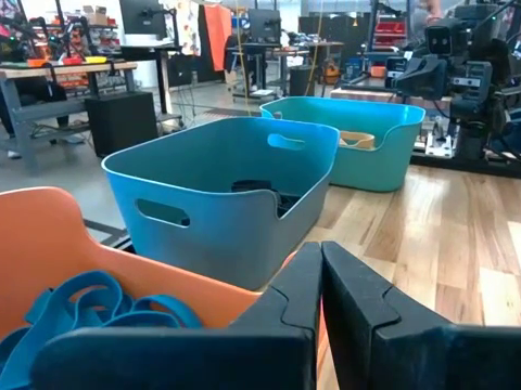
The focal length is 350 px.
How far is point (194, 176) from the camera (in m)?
0.479
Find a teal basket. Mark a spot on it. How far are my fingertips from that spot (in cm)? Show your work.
Where the fingertips would meet: at (323, 259), depth ≈ 11.0 cm
Teal basket: at (207, 229), depth ≈ 29.3 cm
Forward = object depth - fingertip depth = 29.3 - 11.0 = 18.3 cm
Right of the fingertips ≈ -7.9 cm
Down from the fingertips ≈ 0.7 cm
Straight-line distance = √(forward² + right² + down²) = √(18.3² + (-7.9)² + 0.7²) = 19.9 cm
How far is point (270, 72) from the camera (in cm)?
605.5
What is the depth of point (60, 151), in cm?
356.5
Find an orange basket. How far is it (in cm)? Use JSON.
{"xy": [26, 255], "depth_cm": 27.5}
